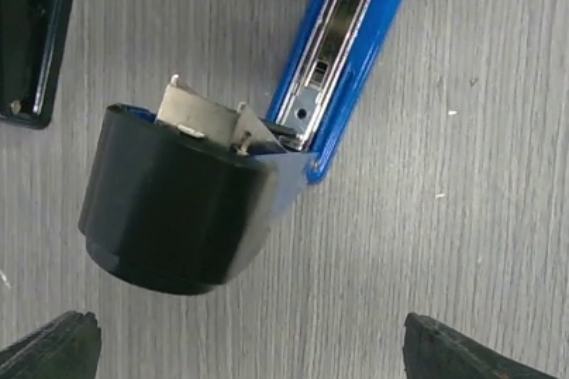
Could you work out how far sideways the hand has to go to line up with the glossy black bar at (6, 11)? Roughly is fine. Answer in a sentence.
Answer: The left/right displacement of the glossy black bar at (6, 11) relative to the tool tip is 4 inches to the left.
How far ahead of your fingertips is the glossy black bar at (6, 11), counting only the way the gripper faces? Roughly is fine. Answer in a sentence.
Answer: In the gripper's forward direction, the gap from the tips to the glossy black bar at (6, 11) measures 5 inches.
